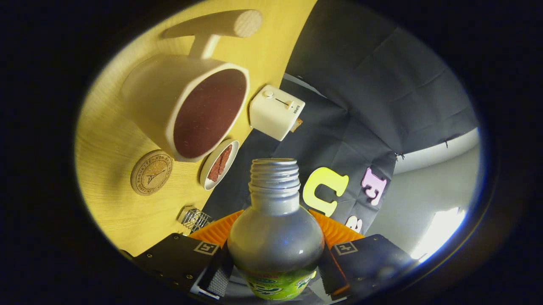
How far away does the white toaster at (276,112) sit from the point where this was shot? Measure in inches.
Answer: 16
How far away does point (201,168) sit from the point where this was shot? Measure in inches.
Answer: 14
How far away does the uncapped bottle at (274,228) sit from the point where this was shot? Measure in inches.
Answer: 3
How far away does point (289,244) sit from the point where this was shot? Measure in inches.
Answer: 3
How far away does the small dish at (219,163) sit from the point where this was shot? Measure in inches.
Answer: 17
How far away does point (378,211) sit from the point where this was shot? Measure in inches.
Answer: 37
